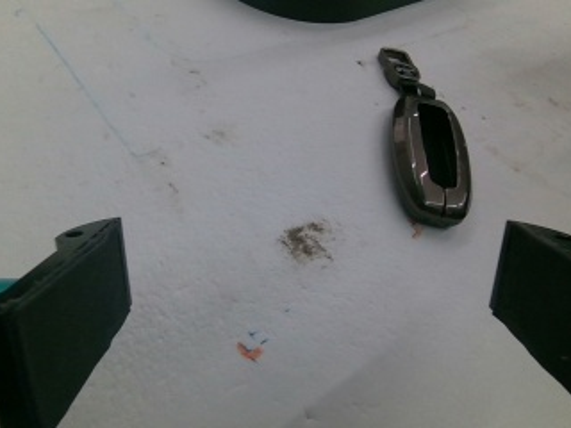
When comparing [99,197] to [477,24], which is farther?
[477,24]

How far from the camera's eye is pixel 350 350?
0.146 m

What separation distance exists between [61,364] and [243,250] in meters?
0.100

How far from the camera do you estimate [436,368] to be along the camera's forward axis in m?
0.148

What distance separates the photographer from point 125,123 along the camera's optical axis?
0.192 meters

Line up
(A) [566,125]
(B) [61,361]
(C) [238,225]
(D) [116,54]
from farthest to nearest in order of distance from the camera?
1. (A) [566,125]
2. (D) [116,54]
3. (C) [238,225]
4. (B) [61,361]

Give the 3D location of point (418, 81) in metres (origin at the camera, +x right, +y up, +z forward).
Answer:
(0.085, 0.086, 0.252)

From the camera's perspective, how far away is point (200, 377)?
0.129 m

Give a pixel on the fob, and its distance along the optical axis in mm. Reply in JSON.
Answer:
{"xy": [432, 161], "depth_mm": 197}

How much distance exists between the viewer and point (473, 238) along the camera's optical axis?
0.192 metres

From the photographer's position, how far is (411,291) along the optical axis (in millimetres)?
166

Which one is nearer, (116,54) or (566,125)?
(116,54)

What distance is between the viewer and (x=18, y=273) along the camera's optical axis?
13.7 cm

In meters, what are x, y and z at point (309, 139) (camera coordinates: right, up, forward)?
(0.013, 0.040, 0.211)

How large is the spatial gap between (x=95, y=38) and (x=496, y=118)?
0.855ft

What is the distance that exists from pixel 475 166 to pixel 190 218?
0.538 feet

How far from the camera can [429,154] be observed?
200 mm
